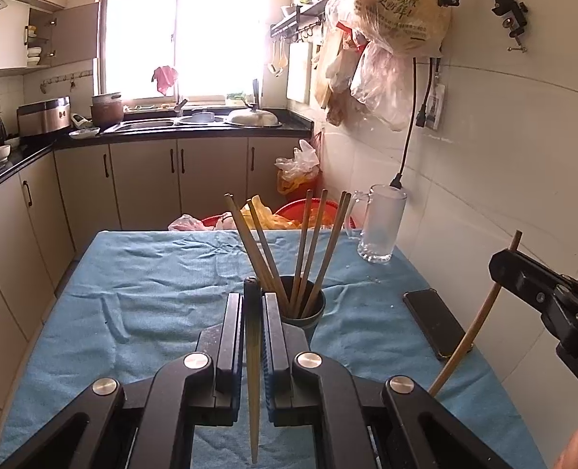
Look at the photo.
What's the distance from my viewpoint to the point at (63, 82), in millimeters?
Roughly 1419 mm.
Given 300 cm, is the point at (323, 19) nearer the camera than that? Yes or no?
yes
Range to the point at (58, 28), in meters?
I'd estimate 1.195 m.
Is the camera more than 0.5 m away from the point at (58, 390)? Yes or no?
no
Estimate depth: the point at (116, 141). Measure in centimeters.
Approximately 129.9 cm.
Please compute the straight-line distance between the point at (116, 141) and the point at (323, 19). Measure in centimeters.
Just about 121.9 cm.
